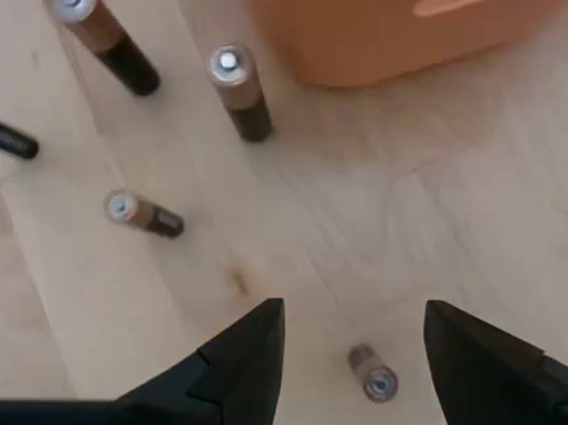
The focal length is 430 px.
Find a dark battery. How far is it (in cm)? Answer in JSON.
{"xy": [231, 70], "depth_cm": 11.8}
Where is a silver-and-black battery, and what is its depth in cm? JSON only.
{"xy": [374, 375], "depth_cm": 15.5}
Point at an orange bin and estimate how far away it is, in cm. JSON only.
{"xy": [351, 44], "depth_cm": 12.7}
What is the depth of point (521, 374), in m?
0.07
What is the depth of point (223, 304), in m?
0.16
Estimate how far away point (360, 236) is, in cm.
16.1
